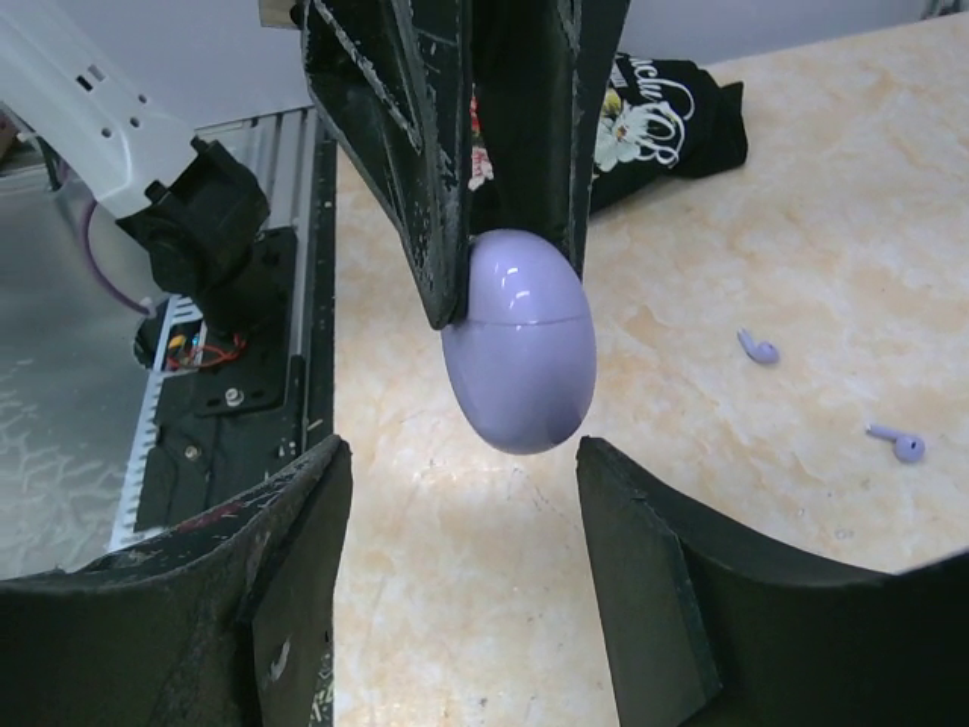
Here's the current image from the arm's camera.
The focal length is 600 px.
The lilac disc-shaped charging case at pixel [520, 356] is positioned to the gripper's right.
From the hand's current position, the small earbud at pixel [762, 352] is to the right.
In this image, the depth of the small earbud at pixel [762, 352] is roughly 41 cm.
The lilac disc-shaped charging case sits 11 cm from the camera.
